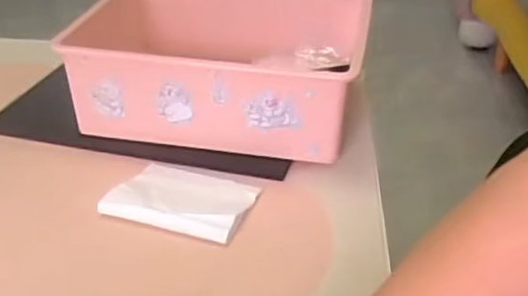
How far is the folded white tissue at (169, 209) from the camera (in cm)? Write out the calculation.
Edges: (116, 185), (243, 218)
Physical size: about 12.3 cm
Size in the image = sqrt((243 - 116)^2 + (218 - 185)^2) = 131 px
Focal length: about 660 px
Distance = focal length * physical size / size in the image = 660 * 12.3 / 131 = 62.0 cm
